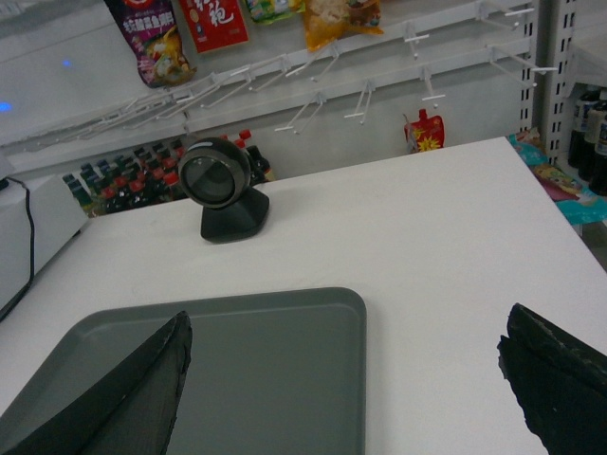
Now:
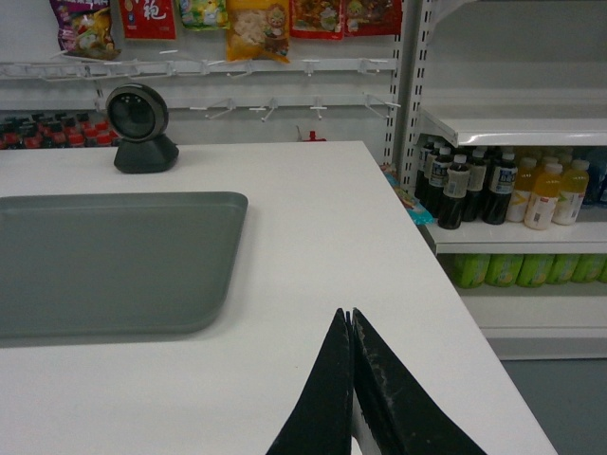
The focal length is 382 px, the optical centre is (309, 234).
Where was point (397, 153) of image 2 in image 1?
[540, 112]
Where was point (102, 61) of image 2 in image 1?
[182, 84]
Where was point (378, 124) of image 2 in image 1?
[510, 81]
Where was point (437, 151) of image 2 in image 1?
[605, 104]
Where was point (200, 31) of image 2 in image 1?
[273, 23]
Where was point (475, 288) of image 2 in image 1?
out of view
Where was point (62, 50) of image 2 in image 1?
[144, 83]
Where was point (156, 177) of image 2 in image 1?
[250, 246]
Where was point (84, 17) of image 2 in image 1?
[156, 43]
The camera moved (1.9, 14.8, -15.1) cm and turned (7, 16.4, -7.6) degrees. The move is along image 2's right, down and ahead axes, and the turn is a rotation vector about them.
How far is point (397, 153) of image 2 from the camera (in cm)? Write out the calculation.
Same point in image 1: (540, 112)
Lens distortion: small
Corrected for the turn = (540, 112) rotated by (-7, -16.4, 7.6) degrees = (415, 193)
Disparity in y = 193 − 153 = 40 px
Pixels from centre = 193 − 234 = -41 px
Depth = (focal length × move down − pixels from centre × move ahead) / disparity = (382 × 14.8 − (-41) × (-15.1)) / 40 = (5653.6 − 619.1) / 40 = 5034.5 / 40 = 125.9 cm
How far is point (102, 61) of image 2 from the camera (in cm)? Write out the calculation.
Same point in image 1: (182, 84)
Lens distortion: small
Corrected for the turn = (182, 84) rotated by (-7, -16.4, 7.6) degrees = (75, 95)
Disparity in y = 95 − 61 = 34 px
Pixels from centre = 95 − 234 = -139 px
Depth = (focal length × move down − pixels from centre × move ahead) / disparity = (382 × 14.8 − (-139) × (-15.1)) / 34 = (5653.6 − 2098.9) / 34 = 3554.7 / 34 = 104.5 cm
